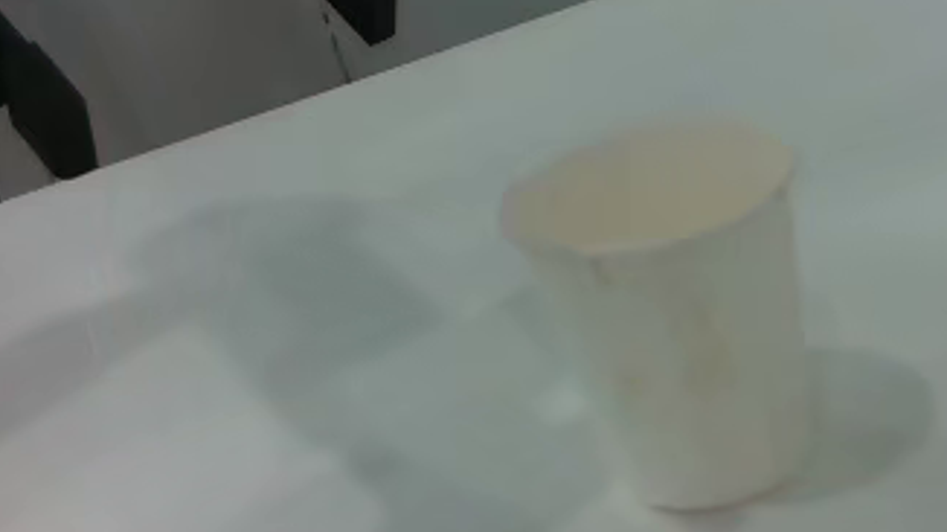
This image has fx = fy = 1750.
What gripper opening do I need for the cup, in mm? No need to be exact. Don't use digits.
fifty-eight millimetres
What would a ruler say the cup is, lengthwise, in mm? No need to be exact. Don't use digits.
ninety-seven millimetres
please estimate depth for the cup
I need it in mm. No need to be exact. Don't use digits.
four hundred five millimetres
